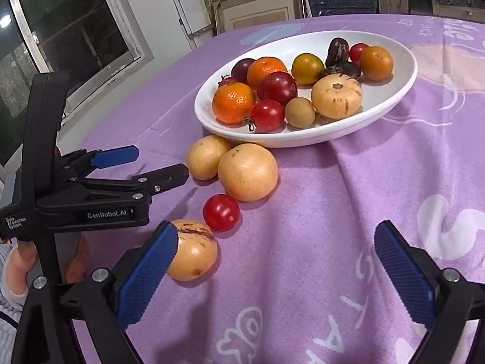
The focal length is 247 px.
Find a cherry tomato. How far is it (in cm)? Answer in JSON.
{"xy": [220, 212], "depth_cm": 16.6}
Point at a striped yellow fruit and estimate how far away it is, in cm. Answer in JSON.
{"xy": [193, 254], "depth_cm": 13.7}
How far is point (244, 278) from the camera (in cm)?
14.6
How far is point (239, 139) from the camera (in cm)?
19.6
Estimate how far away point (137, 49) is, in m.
1.24
